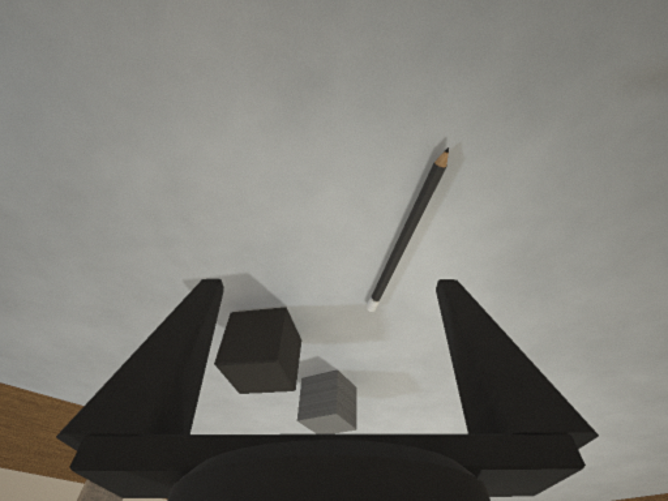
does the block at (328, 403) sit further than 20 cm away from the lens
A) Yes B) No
A)
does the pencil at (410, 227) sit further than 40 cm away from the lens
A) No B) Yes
A)
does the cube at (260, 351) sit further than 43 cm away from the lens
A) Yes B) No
B)
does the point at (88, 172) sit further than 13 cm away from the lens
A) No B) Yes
B)
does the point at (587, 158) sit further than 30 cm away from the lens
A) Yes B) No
B)
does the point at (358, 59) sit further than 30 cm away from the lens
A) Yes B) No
B)
